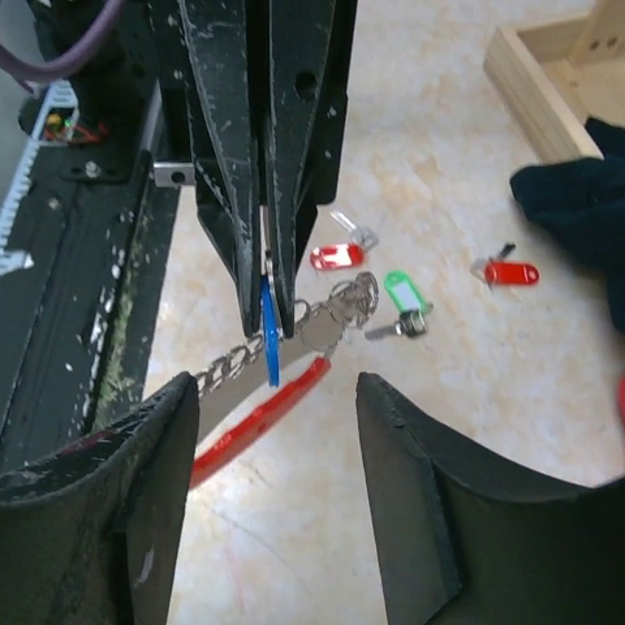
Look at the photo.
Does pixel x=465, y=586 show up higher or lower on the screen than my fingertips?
lower

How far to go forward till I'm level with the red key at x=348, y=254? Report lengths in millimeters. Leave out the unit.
257

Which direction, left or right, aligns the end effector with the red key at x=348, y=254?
right

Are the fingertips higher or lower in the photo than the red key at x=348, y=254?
lower

